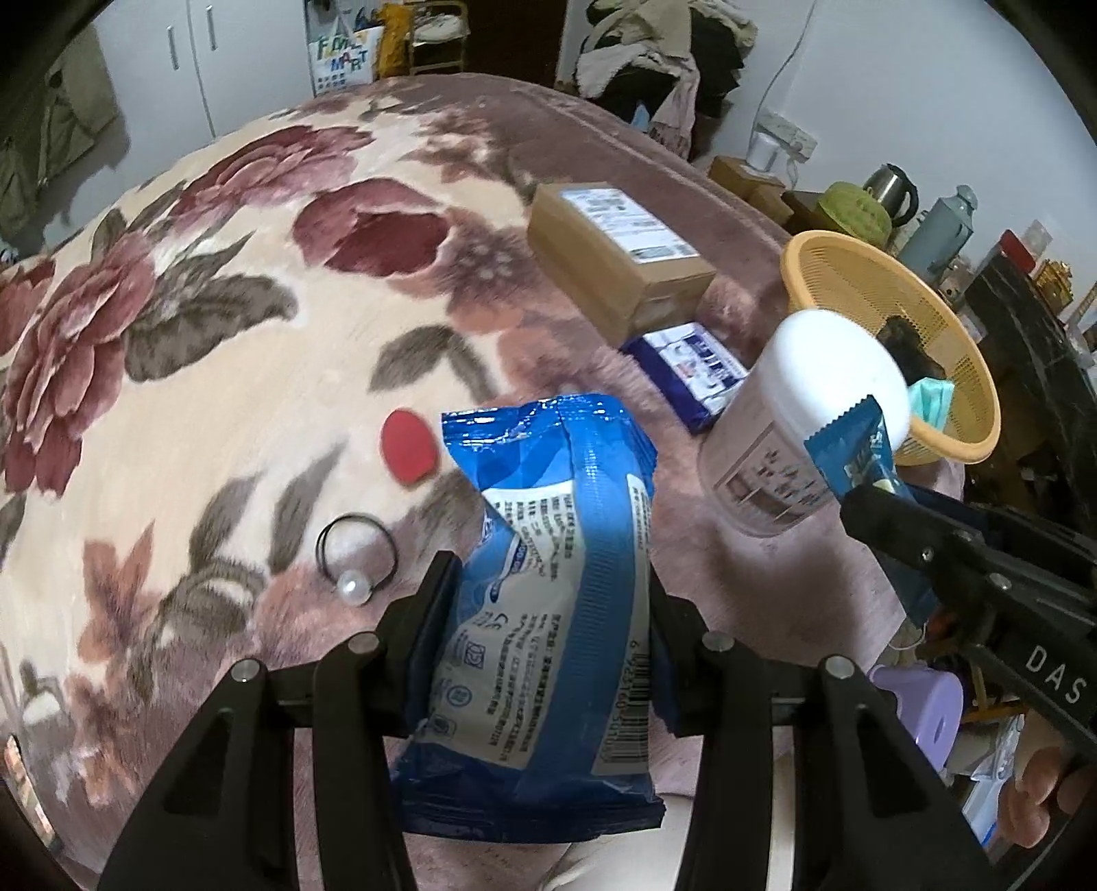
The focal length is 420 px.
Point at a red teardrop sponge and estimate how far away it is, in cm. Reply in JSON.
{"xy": [409, 449], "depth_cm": 26.6}
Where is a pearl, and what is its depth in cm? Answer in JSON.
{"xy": [356, 589], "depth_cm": 24.0}
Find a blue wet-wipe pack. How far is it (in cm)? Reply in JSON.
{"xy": [531, 741], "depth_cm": 6.8}
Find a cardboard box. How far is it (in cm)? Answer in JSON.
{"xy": [626, 270], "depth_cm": 30.3}
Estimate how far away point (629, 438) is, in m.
0.107
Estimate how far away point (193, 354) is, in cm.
31.3
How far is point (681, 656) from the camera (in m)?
0.075
